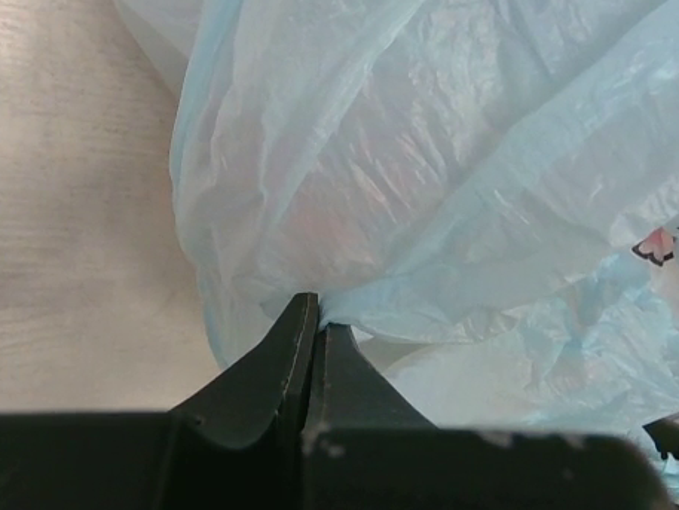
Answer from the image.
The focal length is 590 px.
Give me the range from the camera to the spot at pixel x=442, y=214.
Answer:
17 cm
Please tell me whether the spot at pixel x=165, y=2 or the spot at pixel x=293, y=156 is farther from the camera.
Answer:
the spot at pixel x=165, y=2
Tell me how far into the scene the spot at pixel x=284, y=379 sits, measured from the camera.
Answer:
9 cm
Would you say the spot at pixel x=168, y=128 or the spot at pixel x=222, y=43 is farther from the camera?
Answer:
the spot at pixel x=168, y=128
Checking: how far is the spot at pixel x=272, y=194 from my camera right now?
Answer:
16 cm
